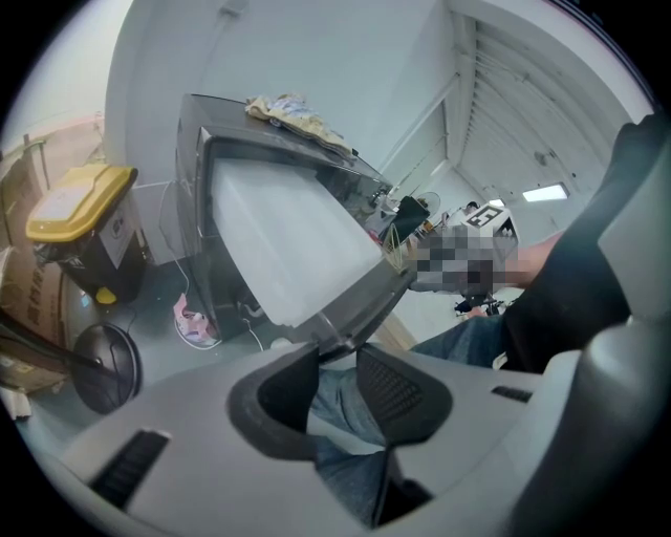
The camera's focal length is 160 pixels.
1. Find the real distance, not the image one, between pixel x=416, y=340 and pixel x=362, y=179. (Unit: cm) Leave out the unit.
239.0
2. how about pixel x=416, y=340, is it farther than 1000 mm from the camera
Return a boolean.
True
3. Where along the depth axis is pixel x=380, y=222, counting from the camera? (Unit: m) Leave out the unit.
1.741
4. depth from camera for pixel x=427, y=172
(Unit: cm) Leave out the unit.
364.9
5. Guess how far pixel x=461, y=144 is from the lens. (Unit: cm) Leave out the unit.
262.3
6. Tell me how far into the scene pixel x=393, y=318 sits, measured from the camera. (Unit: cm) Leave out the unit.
200.4
